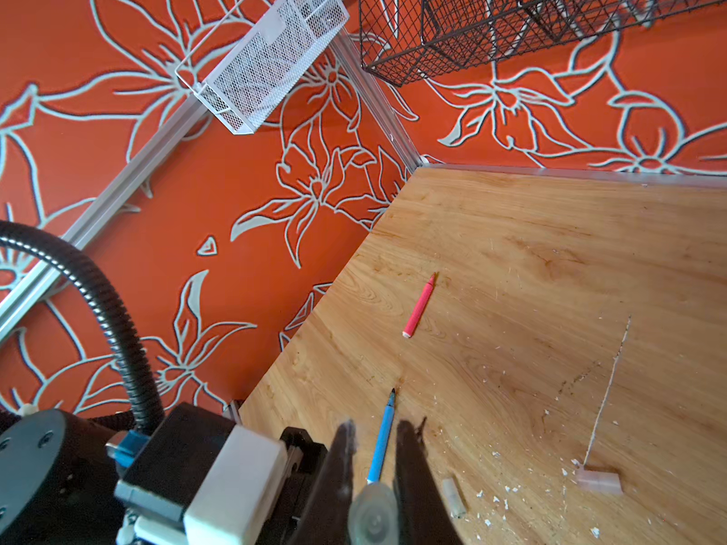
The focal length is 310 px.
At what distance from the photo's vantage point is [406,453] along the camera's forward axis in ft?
0.261

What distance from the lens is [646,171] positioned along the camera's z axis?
17.13 inches

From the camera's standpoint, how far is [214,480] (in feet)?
0.350

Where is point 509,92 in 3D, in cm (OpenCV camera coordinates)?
(24.2, -28.0, 48.9)

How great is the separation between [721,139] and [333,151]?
2.081 feet

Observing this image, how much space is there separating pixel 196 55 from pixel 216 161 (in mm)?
167

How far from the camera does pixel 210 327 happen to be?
0.678 m

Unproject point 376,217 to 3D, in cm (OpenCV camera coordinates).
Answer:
(3.8, -14.3, 83.3)

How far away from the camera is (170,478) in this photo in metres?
0.105

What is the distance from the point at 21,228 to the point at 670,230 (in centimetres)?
57.2

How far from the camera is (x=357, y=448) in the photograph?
1.561 feet

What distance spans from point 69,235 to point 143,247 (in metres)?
0.098

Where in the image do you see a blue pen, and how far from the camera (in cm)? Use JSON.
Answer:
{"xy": [383, 438], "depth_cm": 44.7}

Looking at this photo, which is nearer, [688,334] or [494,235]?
[688,334]

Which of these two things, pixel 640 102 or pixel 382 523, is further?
pixel 640 102

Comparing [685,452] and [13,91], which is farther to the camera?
[13,91]

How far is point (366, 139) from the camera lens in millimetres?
754

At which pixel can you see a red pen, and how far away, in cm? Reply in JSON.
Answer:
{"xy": [420, 307], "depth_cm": 53.6}

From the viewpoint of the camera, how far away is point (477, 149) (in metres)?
0.640
